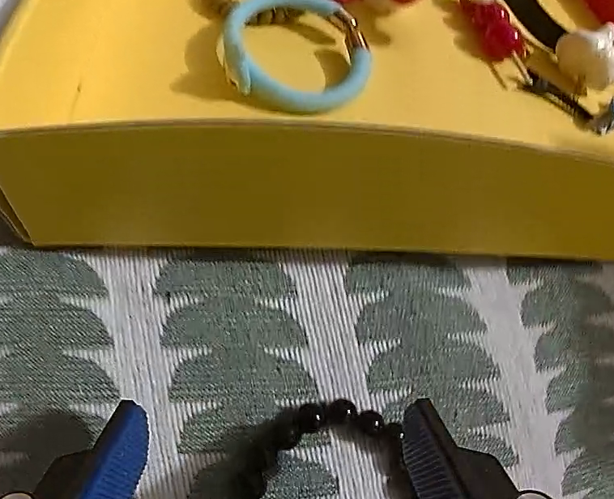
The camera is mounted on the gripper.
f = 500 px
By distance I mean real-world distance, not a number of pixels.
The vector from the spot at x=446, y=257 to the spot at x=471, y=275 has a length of 0.5 inches.
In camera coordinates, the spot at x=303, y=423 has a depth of 5.7 inches.
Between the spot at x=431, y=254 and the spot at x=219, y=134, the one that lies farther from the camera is the spot at x=431, y=254.
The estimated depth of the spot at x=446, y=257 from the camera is 7.1 inches.
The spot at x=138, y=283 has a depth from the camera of 6.1 inches.
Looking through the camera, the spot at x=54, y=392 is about 5.2 inches away.
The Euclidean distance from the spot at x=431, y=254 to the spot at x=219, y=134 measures 3.8 inches.
